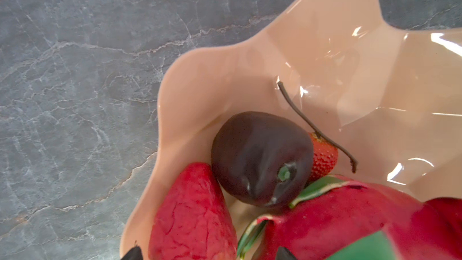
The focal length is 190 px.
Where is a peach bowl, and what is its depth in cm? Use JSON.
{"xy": [385, 85], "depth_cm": 14.8}
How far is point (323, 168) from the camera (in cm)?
13.3
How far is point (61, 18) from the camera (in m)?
0.154
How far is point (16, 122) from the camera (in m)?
0.162
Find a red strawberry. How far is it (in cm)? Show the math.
Pixel: (192, 236)
Endpoints: (150, 240), (235, 232)
Span in pixels = √((235 - 150)² + (240 - 232)²) = 85 px
Real span ≈ 4.6 cm
Depth = focal length · real span / span in pixels = 190 · 4.6 / 85 = 10.3 cm
